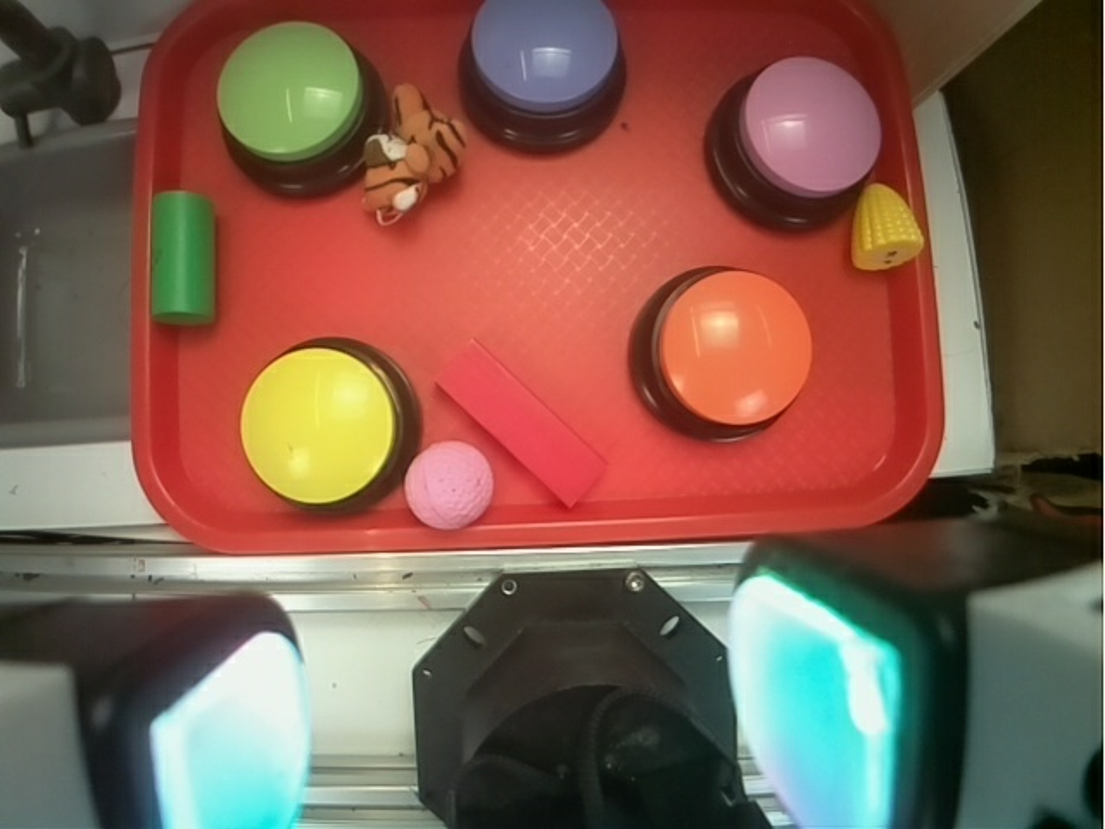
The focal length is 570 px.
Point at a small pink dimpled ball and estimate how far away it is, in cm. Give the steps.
Position in the image: (451, 486)
Endpoints: (404, 485), (492, 485)
Apparent span = 492 - 404 = 88 px
True span: about 4.1 cm
Depth = focal length * true span / apparent span = 570 * 4.1 / 88 = 26.6 cm
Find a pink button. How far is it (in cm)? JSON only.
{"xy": [812, 126], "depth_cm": 26.0}
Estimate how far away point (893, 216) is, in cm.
27.4
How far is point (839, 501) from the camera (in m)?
0.279
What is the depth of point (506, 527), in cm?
27.3
